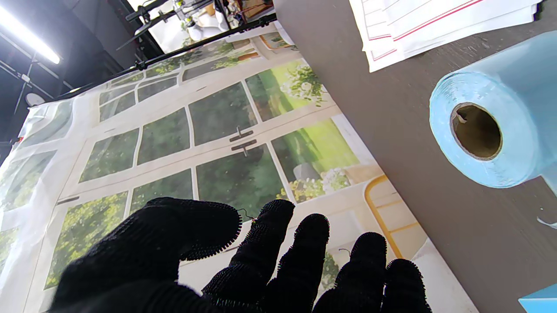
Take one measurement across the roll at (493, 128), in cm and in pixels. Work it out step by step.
True size: about 8.8 cm
Edge pixels: (493, 54), (493, 187)
Size in the image = 187 - 54 = 133 px
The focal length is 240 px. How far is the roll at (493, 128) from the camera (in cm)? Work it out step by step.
Depth = focal length * true size / size in the image = 240 * 8.8 / 133 = 15.9 cm
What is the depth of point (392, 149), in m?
0.444
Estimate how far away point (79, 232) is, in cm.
59.5
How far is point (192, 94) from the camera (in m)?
0.841
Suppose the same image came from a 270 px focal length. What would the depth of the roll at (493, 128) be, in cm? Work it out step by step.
Depth = focal length * true size / size in the image = 270 * 8.8 / 133 = 17.9 cm
